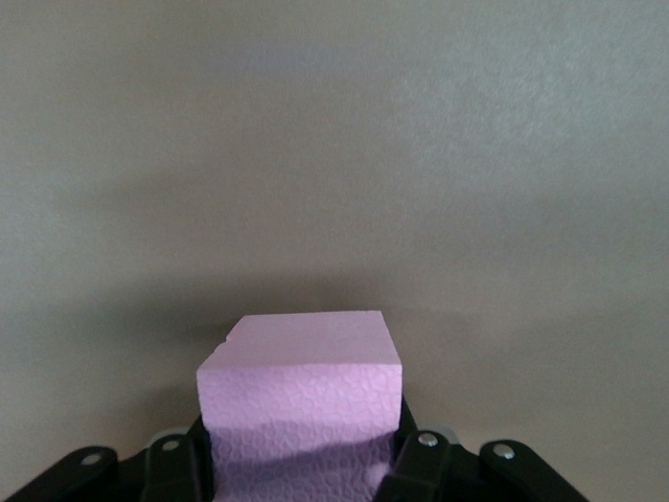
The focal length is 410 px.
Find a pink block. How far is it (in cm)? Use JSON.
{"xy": [300, 389], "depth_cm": 11.2}
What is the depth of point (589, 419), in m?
0.189
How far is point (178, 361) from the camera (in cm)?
20.1
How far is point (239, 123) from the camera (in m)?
0.185
